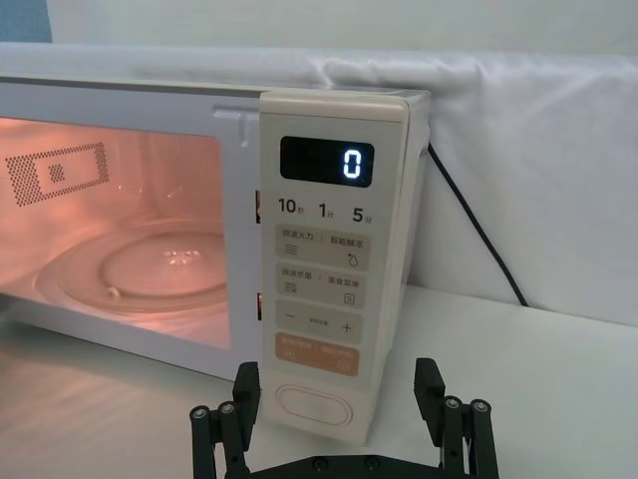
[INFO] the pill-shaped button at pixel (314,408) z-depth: 28 cm
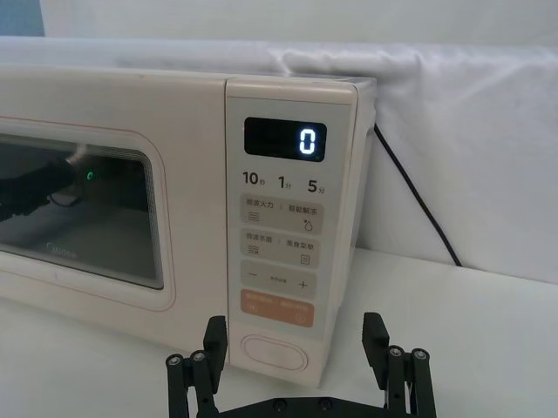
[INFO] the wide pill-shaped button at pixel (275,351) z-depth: 28 cm
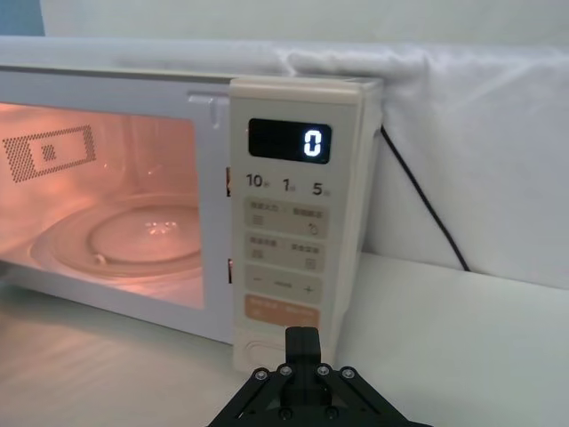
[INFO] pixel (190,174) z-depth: 60 cm
